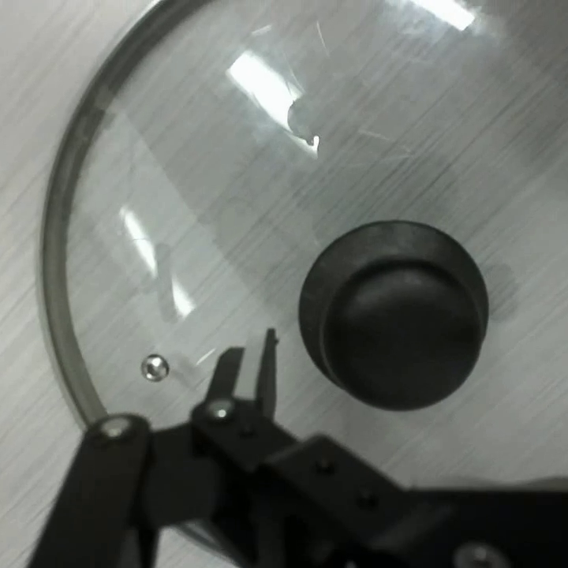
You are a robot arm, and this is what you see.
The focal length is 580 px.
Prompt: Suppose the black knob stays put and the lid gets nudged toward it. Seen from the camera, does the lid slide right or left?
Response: right

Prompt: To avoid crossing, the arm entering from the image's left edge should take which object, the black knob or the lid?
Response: the lid

